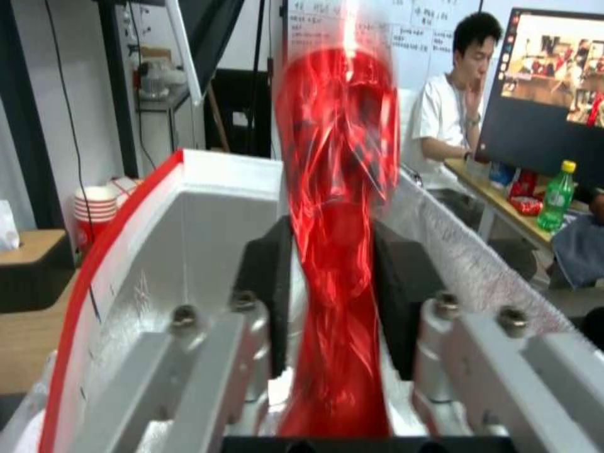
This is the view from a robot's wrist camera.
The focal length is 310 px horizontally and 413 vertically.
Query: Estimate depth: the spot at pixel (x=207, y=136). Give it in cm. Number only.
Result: 258.3
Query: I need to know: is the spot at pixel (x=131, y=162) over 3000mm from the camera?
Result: Nope
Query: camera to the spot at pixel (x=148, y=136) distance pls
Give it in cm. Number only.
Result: 151.5
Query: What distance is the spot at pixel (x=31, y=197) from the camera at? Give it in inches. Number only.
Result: 27.9
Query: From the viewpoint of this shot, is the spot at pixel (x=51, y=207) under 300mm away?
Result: Nope
